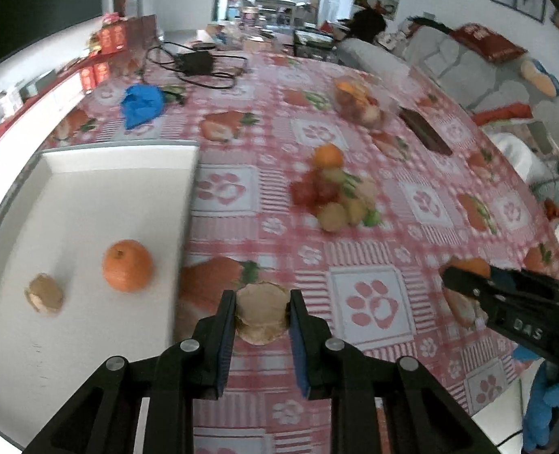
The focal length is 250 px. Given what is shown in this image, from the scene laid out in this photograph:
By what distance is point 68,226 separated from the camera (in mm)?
173

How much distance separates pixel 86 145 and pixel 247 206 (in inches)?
7.73

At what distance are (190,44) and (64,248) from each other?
1.048 m

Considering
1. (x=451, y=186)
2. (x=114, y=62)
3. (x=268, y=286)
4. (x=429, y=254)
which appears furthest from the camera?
(x=114, y=62)

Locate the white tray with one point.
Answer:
(76, 185)

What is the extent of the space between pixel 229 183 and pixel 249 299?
0.522 feet

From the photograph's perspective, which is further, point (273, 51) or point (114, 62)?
point (114, 62)

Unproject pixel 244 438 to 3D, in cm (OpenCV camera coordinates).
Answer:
(-1.9, 13.3, 11.3)

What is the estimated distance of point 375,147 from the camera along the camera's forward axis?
0.340 m

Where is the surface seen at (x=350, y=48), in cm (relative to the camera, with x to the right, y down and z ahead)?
(73.2, -174.3, 190.3)

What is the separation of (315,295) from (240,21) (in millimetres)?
1387

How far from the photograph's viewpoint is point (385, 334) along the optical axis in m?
0.172

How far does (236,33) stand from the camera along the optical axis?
2.666 ft

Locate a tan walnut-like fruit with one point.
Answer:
[262,314]

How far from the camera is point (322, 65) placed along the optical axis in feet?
1.905

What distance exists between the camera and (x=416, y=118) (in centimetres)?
45.1

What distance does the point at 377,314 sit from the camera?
7.17 inches

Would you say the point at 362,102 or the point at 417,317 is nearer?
the point at 417,317

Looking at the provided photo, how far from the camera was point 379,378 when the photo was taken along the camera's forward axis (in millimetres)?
64
